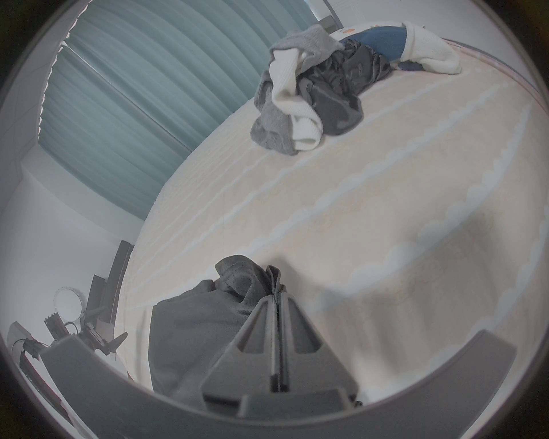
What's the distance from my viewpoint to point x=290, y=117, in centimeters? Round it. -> It's about 18 cm away.
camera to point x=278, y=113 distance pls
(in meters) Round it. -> It's about 0.18 m away.
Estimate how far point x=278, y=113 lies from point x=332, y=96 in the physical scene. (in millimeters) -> I get 78 mm.
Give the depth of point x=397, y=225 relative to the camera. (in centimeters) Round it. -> Looks like 9 cm.
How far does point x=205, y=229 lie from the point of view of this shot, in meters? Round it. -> Close to 0.25 m.
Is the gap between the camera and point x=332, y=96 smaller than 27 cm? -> yep
